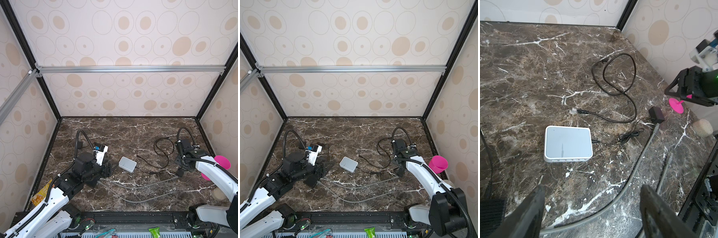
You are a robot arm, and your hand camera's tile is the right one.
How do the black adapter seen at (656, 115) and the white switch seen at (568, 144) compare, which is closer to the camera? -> the white switch
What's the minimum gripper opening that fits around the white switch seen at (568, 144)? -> 0.073 m
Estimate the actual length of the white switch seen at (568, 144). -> 0.105 m
